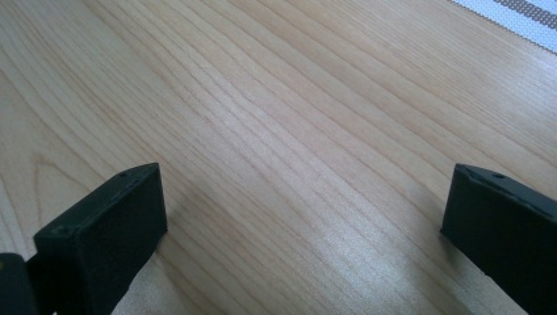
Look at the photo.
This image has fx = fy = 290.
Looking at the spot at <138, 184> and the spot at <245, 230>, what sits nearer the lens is the spot at <138, 184>.
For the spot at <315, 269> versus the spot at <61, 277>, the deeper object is the spot at <315, 269>.
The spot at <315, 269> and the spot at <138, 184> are 59 mm apart.
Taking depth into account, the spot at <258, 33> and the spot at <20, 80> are 108 mm apart.
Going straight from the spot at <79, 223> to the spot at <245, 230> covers 52 mm.
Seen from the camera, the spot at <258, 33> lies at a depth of 138 mm.
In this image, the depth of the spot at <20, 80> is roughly 126 mm.
